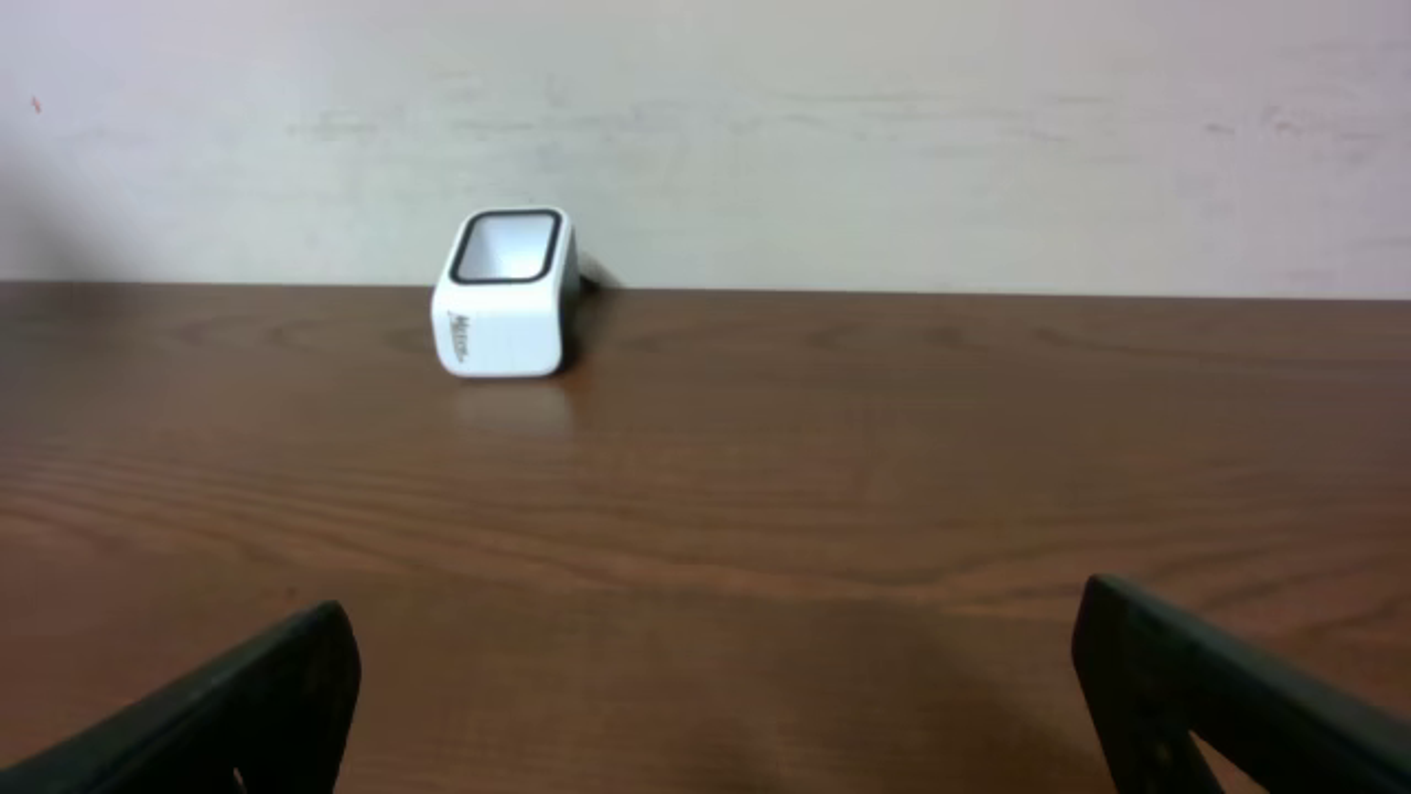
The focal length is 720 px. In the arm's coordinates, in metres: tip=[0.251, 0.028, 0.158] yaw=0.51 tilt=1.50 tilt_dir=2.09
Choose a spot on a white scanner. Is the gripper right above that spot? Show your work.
White scanner: pixel (508, 287)
Going straight down, the gripper lands: below the picture
Offset right in the picture ≈ -0.134 m
Offset up in the picture ≈ 0.382 m
Picture right, in the arm's axes = (cos(yaw), sin(yaw)) = (cos(0.51), sin(0.51)) = (0.873, 0.488)
Picture up, in the arm's axes = (-sin(yaw), cos(yaw)) = (-0.488, 0.873)
Move = offset right × picture right + offset up × picture up = -0.134 × (0.873, 0.488) + 0.382 × (-0.488, 0.873) = (-0.303, 0.268) m
Target = tip + move = (0.251, 0.028) + (-0.303, 0.268) = (-0.052, 0.296) m
Length of the move = √((-0.303)² + 0.268²) = 0.405 m
Lined up (within 0.02 m)? 0.405 ≥ 0.02, so no
